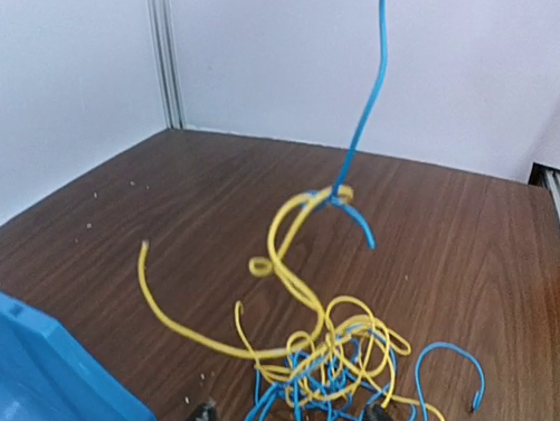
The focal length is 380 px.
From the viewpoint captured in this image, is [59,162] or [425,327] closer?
[425,327]

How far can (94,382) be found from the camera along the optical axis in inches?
5.91

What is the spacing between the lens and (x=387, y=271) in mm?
333

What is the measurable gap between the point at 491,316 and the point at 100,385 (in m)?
0.289

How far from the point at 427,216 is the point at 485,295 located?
0.132m

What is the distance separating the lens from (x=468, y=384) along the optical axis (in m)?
0.220

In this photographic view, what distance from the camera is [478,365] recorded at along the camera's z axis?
231 millimetres

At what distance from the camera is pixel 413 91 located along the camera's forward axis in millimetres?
548

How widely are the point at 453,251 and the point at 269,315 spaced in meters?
0.195

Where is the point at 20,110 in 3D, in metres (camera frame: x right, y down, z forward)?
(-0.403, -0.160, 0.478)

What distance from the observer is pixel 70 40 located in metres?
0.527

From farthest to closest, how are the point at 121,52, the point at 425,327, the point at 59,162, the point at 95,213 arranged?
the point at 121,52
the point at 59,162
the point at 95,213
the point at 425,327

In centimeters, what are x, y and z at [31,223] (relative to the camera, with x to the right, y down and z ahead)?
(-35.0, 1.4, 45.2)

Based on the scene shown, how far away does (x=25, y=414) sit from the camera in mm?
206

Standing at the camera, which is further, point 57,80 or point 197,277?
point 57,80

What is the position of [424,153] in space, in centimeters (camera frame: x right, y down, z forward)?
(23.9, -9.5, 58.9)

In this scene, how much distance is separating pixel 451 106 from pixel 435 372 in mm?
434

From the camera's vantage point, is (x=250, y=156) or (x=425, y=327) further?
(x=250, y=156)

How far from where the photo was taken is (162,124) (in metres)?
0.773

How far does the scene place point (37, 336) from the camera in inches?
5.68

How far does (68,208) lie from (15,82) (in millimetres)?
223

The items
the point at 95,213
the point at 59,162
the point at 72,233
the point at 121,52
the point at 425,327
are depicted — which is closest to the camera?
the point at 425,327

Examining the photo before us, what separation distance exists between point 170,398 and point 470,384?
0.210m
